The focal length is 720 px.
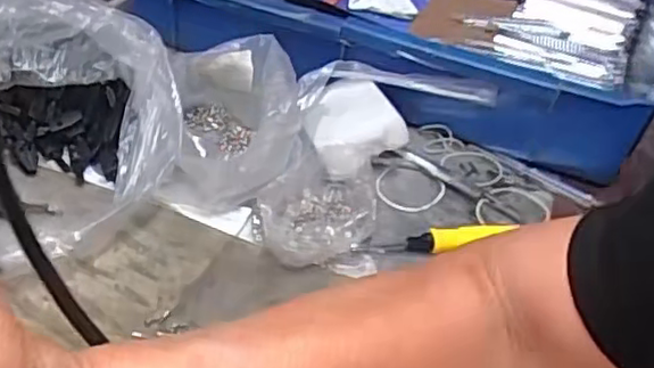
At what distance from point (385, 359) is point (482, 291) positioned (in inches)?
1.84

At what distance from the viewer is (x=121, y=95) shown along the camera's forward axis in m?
0.50

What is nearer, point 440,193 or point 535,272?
point 535,272

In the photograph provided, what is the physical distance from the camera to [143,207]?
45.3cm

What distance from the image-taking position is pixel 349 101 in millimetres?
518

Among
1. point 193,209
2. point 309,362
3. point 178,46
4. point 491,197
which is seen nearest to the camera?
point 309,362

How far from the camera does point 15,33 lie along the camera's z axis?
0.43 meters

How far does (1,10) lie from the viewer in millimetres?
428

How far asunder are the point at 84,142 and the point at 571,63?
0.39 meters

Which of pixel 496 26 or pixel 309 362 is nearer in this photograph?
pixel 309 362

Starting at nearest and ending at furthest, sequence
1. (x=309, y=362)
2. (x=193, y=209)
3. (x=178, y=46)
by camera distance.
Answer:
(x=309, y=362) → (x=193, y=209) → (x=178, y=46)

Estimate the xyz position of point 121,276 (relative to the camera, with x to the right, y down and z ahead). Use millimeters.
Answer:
(-120, 54, 413)

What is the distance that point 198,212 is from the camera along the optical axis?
0.46 meters

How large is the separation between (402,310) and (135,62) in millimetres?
255

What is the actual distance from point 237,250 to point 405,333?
0.593ft

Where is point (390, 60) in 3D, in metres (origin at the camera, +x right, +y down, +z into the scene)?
(0.044, -0.088, 0.520)

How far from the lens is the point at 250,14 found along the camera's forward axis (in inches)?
21.39

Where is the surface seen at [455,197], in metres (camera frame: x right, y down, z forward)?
(0.085, 0.008, 0.511)

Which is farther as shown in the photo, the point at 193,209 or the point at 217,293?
the point at 193,209

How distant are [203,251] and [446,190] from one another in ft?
0.58

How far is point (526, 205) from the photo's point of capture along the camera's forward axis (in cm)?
50.4

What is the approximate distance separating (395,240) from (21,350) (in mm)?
292

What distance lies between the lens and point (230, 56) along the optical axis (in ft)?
1.67
